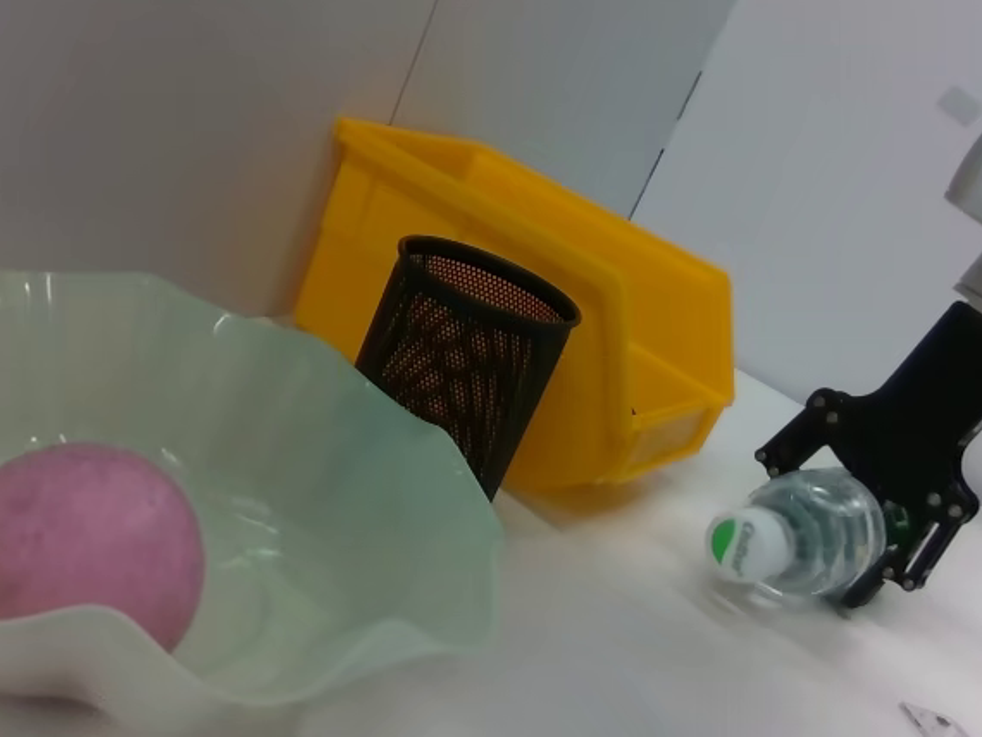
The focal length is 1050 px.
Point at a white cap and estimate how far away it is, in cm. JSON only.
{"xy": [748, 539], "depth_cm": 47.4}
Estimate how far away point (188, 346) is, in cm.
41.4
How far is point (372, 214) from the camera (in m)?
0.544
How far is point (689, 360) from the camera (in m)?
0.580
